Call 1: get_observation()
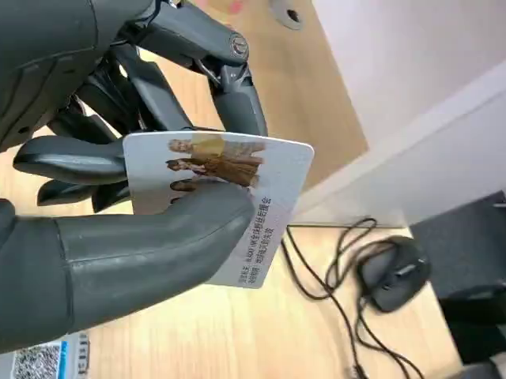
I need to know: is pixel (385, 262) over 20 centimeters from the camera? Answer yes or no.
yes
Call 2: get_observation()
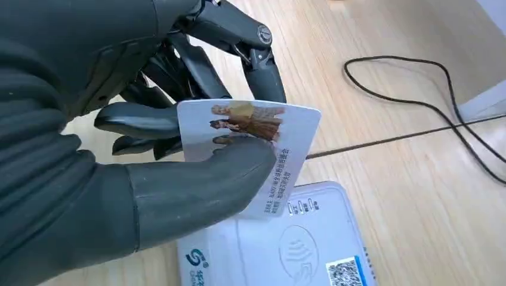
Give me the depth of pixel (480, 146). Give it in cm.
The depth is 32.2 centimeters.
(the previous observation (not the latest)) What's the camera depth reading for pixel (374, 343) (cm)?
About 39.0 centimeters.
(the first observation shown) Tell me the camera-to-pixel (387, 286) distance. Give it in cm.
Roughly 40.8 centimeters.
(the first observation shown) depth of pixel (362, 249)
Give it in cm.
Its depth is about 44.0 centimeters.
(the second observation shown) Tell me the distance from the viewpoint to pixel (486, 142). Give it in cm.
Somewhere near 32.5 centimeters.
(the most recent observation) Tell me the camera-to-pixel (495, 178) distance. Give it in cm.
Estimated at 30.5 centimeters.
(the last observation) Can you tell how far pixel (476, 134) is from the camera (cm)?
I'd estimate 32.8 centimeters.
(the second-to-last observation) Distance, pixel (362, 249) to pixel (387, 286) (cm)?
Somewhere around 5.2 centimeters.
